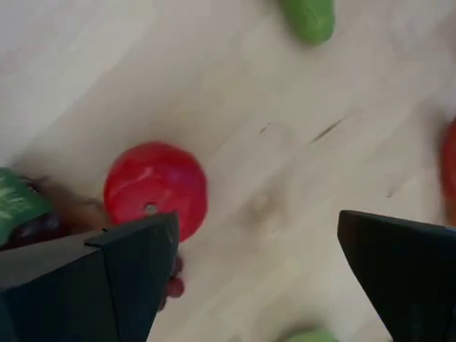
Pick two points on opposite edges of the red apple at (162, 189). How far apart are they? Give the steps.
Actual size: about 6.5 cm
Opposite edges: (108, 175), (208, 201)
Apparent size = sqrt((208 - 108)^2 + (201 - 175)^2) = 103 px
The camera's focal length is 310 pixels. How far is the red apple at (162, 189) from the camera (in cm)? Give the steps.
Distance from the camera = focal length * actual size / apparent size = 310 * 6.5 / 103 = 19.6 cm
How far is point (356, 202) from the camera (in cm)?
27.6
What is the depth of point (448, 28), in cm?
24.9
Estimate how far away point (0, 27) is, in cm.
19.1
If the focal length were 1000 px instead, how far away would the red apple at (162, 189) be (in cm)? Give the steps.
Distance from the camera = focal length * actual size / apparent size = 1000 * 6.5 / 103 = 63.1 cm
